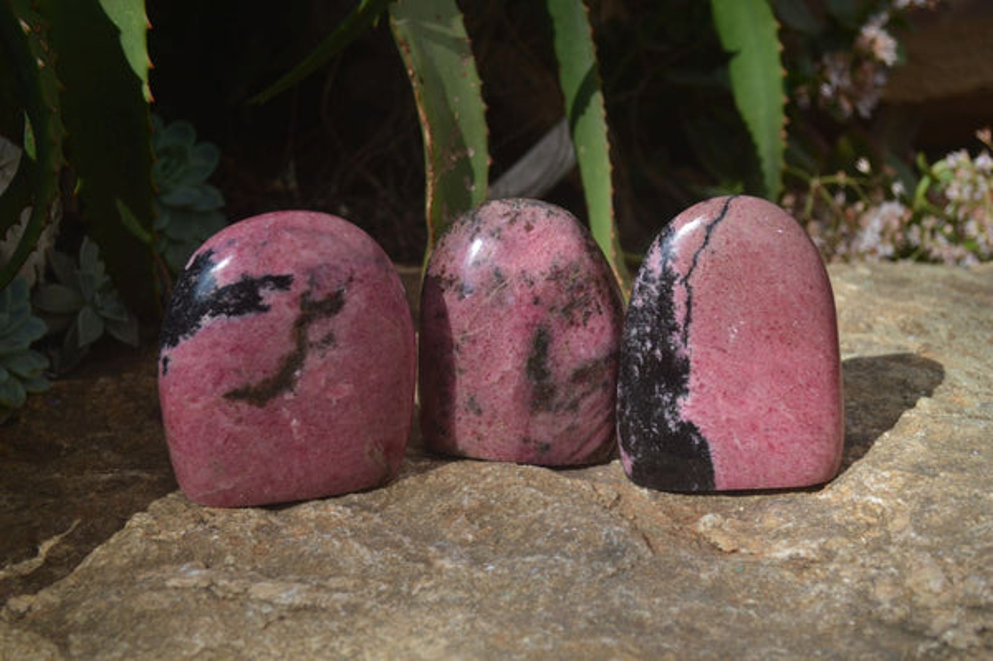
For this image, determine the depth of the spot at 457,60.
roughly 698 millimetres
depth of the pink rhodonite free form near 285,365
roughly 598 millimetres
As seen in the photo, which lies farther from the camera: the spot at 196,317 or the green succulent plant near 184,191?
the green succulent plant near 184,191
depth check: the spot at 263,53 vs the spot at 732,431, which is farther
the spot at 263,53
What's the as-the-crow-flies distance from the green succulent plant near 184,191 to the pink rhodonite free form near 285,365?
roughly 228 millimetres
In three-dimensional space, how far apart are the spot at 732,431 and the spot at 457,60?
roughly 207 millimetres
